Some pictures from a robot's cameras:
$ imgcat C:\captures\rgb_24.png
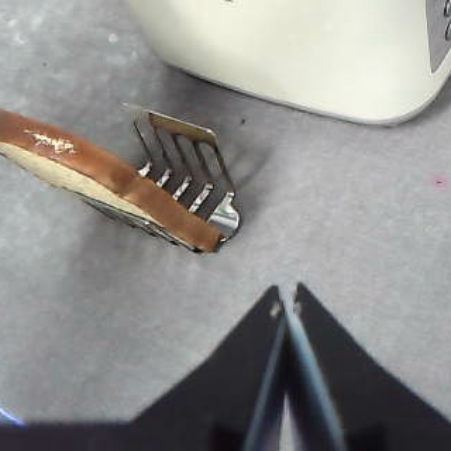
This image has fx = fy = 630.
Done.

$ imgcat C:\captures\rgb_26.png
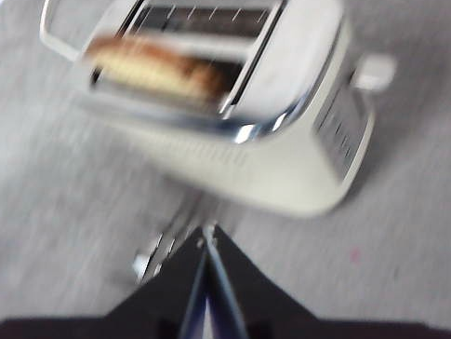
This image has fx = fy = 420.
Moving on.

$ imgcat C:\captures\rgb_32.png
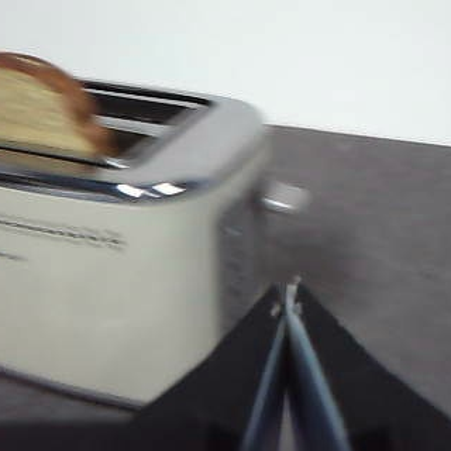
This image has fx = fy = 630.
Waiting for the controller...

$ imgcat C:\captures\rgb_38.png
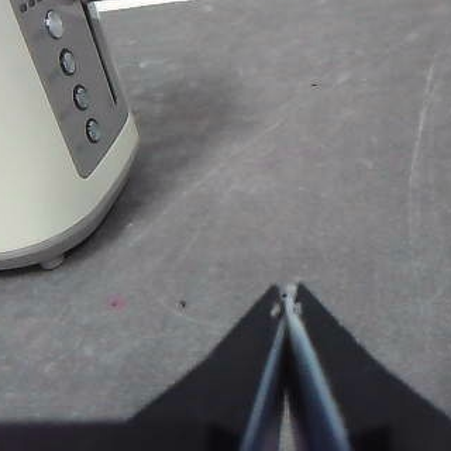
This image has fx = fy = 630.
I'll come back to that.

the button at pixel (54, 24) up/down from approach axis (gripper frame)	Up by 2.7 cm.
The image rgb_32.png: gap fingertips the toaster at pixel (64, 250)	28.5 cm.
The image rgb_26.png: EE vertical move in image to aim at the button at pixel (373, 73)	Up.
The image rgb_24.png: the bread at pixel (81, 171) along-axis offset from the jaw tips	20.6 cm.
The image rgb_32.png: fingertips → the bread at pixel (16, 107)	31.4 cm.
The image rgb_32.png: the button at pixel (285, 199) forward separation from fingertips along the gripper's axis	29.2 cm.
